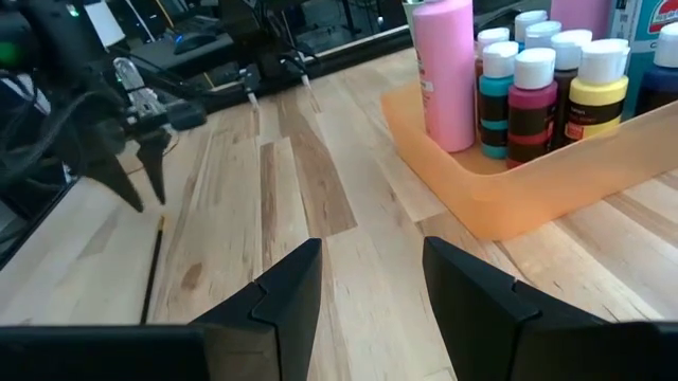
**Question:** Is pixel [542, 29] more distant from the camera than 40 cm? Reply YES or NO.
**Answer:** NO

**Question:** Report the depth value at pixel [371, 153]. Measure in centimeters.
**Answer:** It's roughly 39.2 cm from the lens.

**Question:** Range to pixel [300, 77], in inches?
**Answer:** Its depth is about 25.9 in.

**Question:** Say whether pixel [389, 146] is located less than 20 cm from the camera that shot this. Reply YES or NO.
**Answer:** NO

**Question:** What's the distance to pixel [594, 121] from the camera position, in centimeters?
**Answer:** Its depth is about 24.6 cm.

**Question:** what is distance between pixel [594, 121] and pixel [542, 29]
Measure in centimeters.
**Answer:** It's about 9.5 cm.

